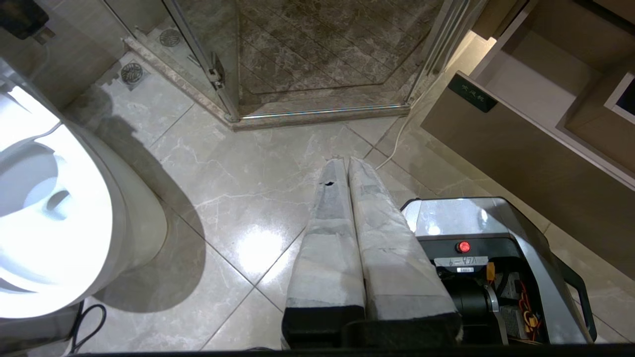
how far is the spot at pixel (199, 140) from the spot at pixel (145, 168) in real life
19.1 centimetres
Is it the spot at pixel (488, 223) or the spot at pixel (176, 204) that's farther from the camera?
the spot at pixel (176, 204)
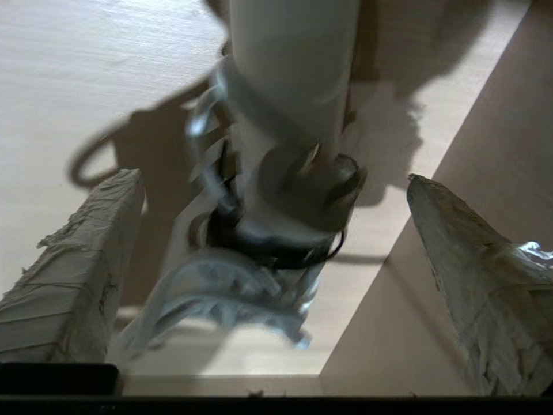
how far is the spot at pixel (382, 266) from the spot at pixel (264, 382) in real life
12.9 centimetres
Is it the spot at pixel (3, 83) or the spot at pixel (431, 120) that's farther from the camera?
the spot at pixel (431, 120)
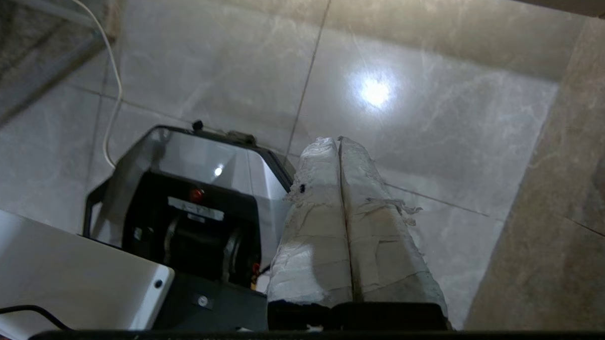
how far is the spot at pixel (519, 30) from the spot at pixel (554, 236) in real life
44.6 centimetres
Is it the spot at pixel (158, 108) or the spot at pixel (599, 263) that's farther from the camera?
the spot at pixel (158, 108)
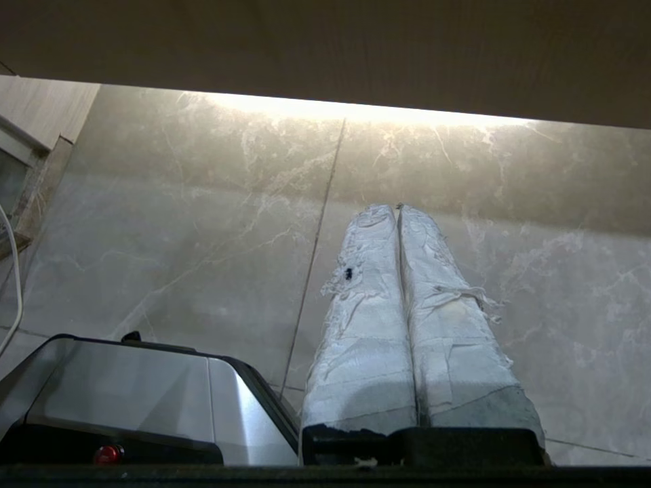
how far is the spot at pixel (241, 175) from the spot at pixel (89, 68) in real life
28.6 centimetres
Is it the spot at pixel (118, 87) or the spot at pixel (89, 68) that's farther from the camera?
the spot at pixel (118, 87)
